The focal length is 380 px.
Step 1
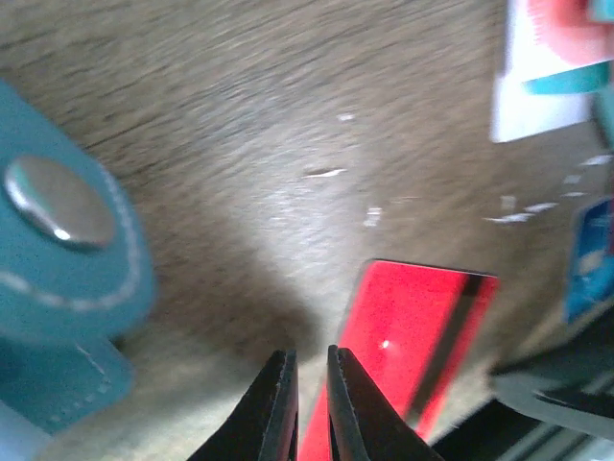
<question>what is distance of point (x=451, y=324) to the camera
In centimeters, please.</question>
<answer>12.2 cm</answer>
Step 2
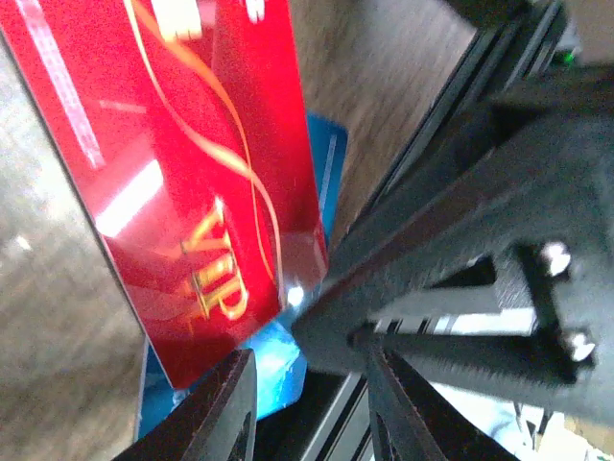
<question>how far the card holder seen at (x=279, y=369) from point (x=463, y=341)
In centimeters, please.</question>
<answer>5.2 cm</answer>
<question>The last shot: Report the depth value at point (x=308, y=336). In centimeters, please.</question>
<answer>9.9 cm</answer>
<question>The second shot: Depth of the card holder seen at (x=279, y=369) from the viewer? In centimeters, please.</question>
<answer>11.0 cm</answer>
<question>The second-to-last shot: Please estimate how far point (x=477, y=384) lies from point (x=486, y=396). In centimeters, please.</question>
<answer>1.2 cm</answer>
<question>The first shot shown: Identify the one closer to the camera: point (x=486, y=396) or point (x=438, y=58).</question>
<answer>point (x=438, y=58)</answer>
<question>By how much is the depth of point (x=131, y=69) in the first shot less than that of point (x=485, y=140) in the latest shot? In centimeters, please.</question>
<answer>4.3 cm</answer>
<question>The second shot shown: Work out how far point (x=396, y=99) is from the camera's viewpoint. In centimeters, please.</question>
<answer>12.7 cm</answer>
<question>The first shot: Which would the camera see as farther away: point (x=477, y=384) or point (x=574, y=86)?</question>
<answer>point (x=477, y=384)</answer>
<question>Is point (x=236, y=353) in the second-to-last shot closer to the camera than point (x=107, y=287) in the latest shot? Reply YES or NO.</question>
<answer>NO</answer>
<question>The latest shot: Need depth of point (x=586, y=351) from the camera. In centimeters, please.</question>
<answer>7.7 cm</answer>
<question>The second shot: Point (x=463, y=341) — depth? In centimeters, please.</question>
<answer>9.4 cm</answer>
